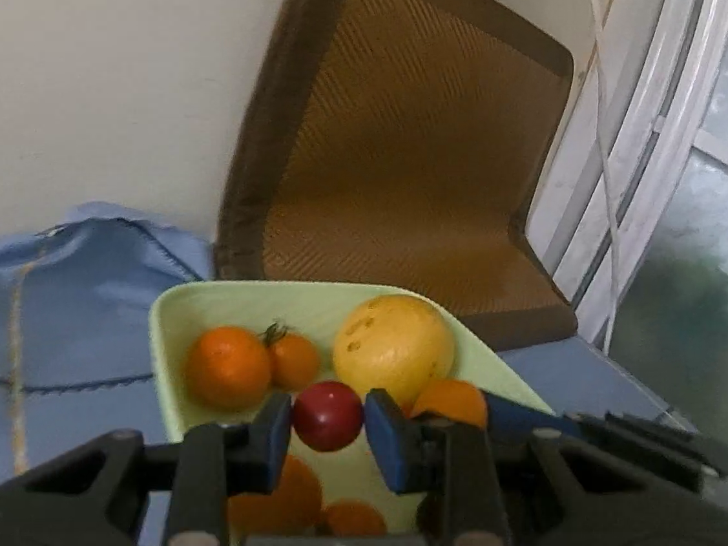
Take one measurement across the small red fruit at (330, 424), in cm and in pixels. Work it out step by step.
True span ≈ 2.2 cm
Endpoints: (317, 383), (339, 449)
Span in the image = sqrt((339 - 317)^2 + (449 - 383)^2) = 70 px
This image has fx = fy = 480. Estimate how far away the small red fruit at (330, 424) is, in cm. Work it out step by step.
Distance = focal length * true span / span in the image = 480 * 2.2 / 70 = 15.1 cm
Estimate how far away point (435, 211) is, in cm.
43.8
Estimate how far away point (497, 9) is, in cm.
34.1
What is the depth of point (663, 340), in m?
0.47
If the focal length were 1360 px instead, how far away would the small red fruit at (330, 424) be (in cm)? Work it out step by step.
Distance = focal length * true span / span in the image = 1360 * 2.2 / 70 = 42.7 cm
